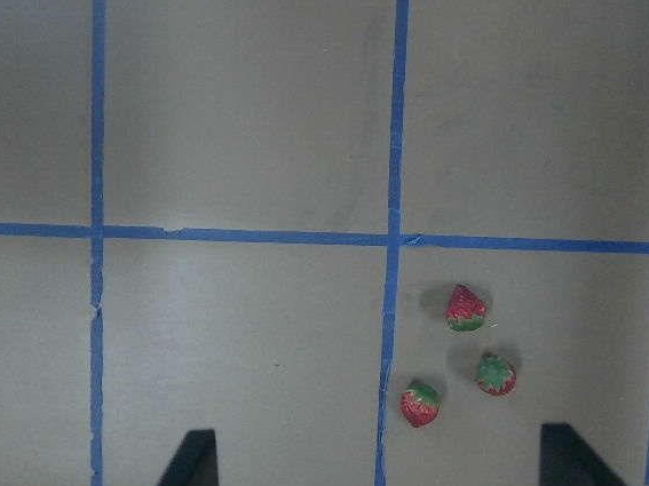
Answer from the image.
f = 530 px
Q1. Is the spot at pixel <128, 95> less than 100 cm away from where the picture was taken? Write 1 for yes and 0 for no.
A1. 1

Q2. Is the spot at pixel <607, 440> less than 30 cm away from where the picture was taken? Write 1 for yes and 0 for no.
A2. 0

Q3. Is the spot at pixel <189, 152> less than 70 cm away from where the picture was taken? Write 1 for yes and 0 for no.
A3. 1

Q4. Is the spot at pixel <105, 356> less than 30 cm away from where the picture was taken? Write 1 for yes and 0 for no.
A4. 0

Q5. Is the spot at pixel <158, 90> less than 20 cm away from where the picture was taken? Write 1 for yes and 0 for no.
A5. 0

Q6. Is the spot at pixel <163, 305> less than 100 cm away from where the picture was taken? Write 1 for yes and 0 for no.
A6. 1

